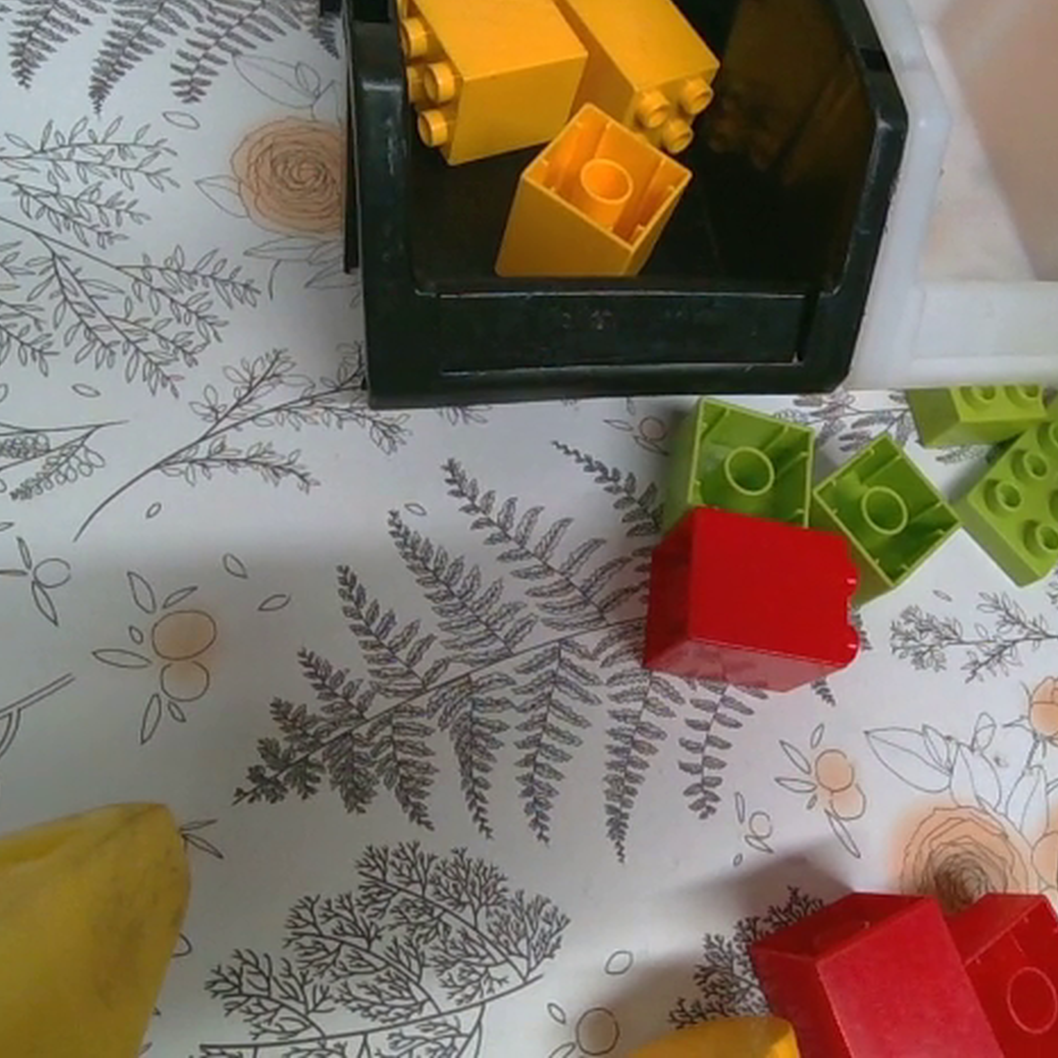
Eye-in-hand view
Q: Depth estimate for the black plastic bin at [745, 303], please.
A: Its depth is about 21.0cm.
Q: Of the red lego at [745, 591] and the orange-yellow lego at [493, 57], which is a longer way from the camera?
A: the orange-yellow lego
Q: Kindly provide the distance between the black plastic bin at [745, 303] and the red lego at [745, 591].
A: Somewhere around 6.9cm.
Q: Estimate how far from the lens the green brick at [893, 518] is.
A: 22.9cm or so.
